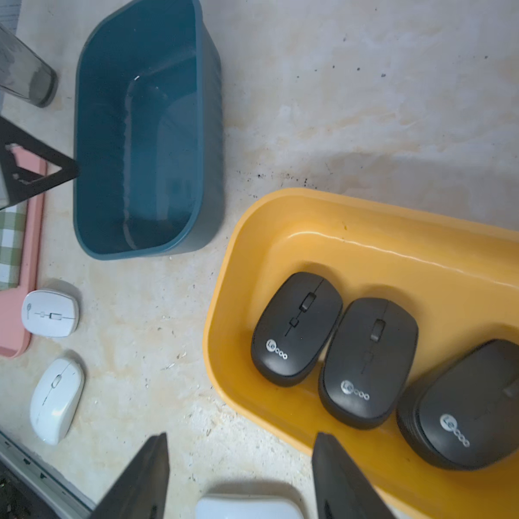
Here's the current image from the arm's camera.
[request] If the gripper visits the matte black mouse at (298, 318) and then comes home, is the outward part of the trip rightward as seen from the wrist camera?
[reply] Yes.
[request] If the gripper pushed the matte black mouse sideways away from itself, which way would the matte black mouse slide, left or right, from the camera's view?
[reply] Right.
